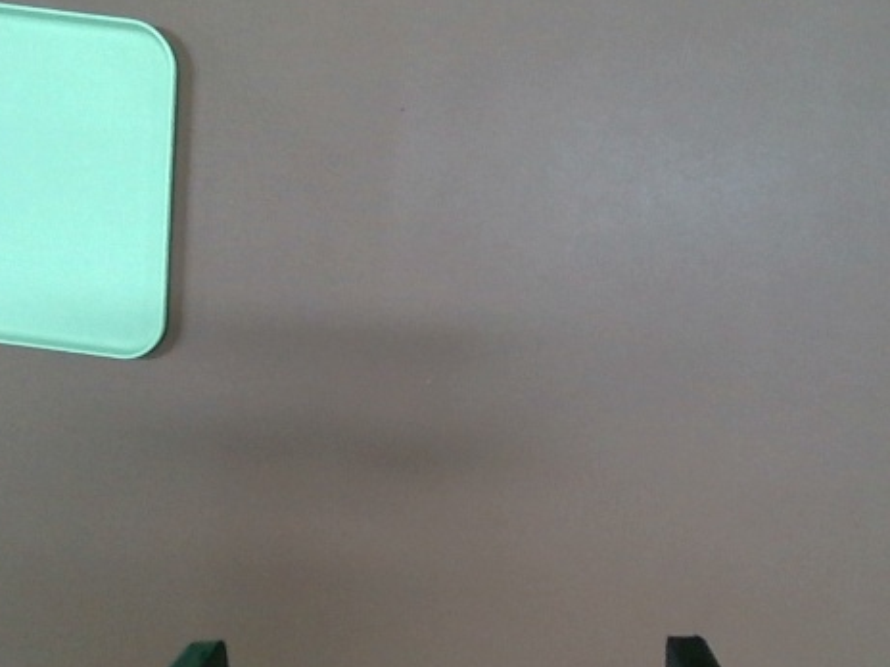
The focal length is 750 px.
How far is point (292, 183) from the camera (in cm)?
58.7
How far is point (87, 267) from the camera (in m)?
0.605
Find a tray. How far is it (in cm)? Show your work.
Location: (25, 117)
Opposite edges: (15, 343), (29, 8)
Apparent span = √((29 − 15)² + (343 − 8)²) = 335 px
Physical span ≈ 26.6 cm
Distance = focal length × physical span / apparent span = 750 × 26.6 / 335 = 59.6 cm
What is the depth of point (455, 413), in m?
0.613
